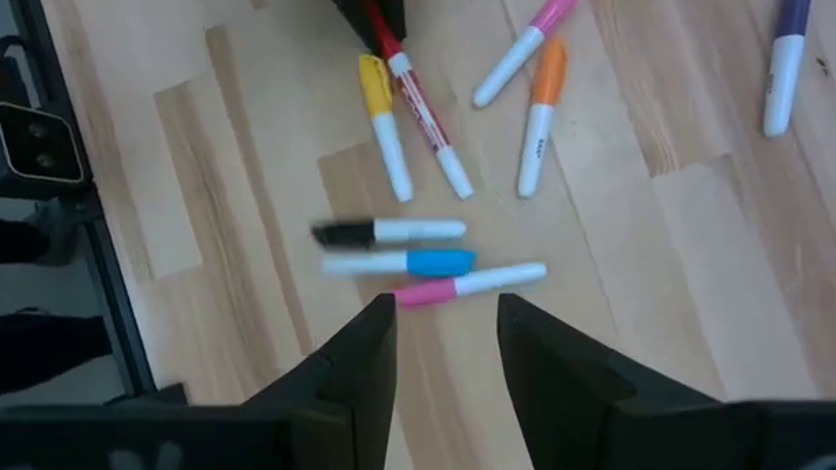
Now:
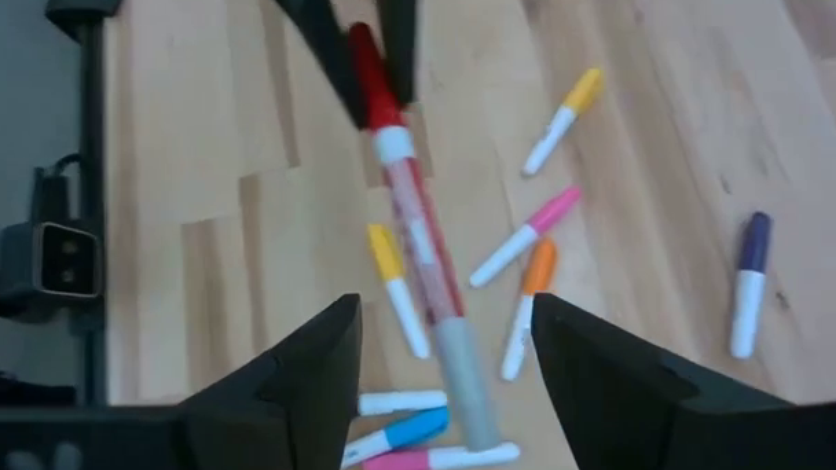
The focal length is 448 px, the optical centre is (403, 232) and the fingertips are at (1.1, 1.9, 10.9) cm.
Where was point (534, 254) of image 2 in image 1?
[541, 60]
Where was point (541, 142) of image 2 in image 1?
out of view
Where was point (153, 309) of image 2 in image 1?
[145, 188]
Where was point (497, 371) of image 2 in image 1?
[515, 185]
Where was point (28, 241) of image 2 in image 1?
out of view
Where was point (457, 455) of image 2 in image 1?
[478, 279]
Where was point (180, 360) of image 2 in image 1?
[186, 232]
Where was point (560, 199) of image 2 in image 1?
out of view
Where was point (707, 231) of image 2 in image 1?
[738, 1]
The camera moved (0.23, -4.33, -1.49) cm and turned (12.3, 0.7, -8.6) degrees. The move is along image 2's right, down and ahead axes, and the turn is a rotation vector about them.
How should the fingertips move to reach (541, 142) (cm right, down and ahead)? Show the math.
Same point in image 1: out of view, so can't triangulate
Depth by eye ~ 29.2 cm
Right of the camera = (x - centre x) * depth / focal length = (541 - 403) * 29.2 / 448 = 9.0 cm
Down from the camera = (y - centre y) * depth / focal length = (142 - 232) * 29.2 / 448 = -5.9 cm
Offset = (right, down, depth) - fingertips = (9.0, -5.9, 29.2) - (1.1, 1.9, 10.9) = (7.9, -7.8, 18.3) cm
Between the fingers? no
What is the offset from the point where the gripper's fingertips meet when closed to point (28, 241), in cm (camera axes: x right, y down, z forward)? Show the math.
Same point in image 1: out of view, so can't triangulate
Depth by eye ~ 25.4 cm
Right of the camera ~ -21.6 cm
Down from the camera ~ 0.5 cm
Offset = (right, down, depth) - fingertips = (-21.6, 0.5, 25.4) - (1.1, 1.9, 10.9) = (-22.7, -1.4, 14.5) cm
Between the fingers? no
